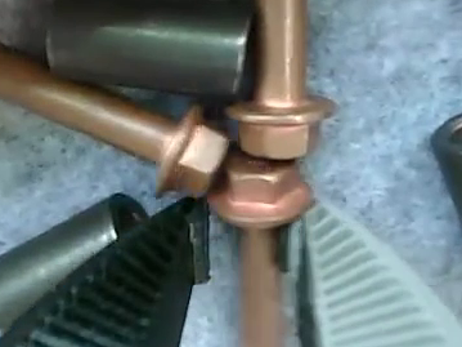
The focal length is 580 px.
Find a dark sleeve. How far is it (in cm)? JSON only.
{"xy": [149, 41], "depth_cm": 9.0}
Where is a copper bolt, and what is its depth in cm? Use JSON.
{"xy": [260, 328], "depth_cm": 11.6}
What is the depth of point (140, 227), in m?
0.107
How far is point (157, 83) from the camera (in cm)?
9.5
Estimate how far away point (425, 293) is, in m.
0.088
